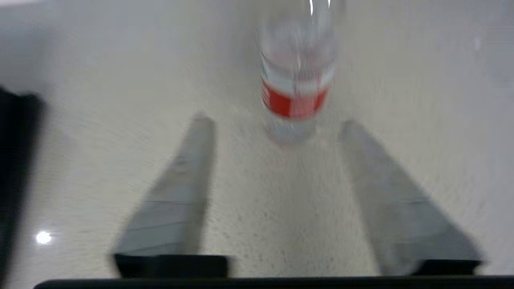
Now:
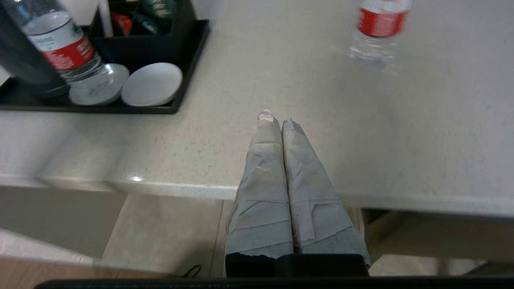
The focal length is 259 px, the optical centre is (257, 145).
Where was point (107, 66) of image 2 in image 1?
out of view
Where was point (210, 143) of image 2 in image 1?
out of view
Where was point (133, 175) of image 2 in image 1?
out of view
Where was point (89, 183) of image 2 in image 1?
out of view
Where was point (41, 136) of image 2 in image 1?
out of view
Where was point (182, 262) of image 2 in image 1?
out of view
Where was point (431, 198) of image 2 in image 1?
out of view
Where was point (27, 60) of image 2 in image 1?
out of view
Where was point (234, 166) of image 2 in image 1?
out of view
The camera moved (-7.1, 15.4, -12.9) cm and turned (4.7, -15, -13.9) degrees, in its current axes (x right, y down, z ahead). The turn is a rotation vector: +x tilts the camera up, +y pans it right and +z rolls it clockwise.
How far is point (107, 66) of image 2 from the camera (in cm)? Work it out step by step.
Match in image 1: out of view, so can't triangulate
Depth: about 45.8 cm
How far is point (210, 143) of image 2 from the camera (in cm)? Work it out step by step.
Match in image 1: out of view, so can't triangulate
Depth: about 36.4 cm
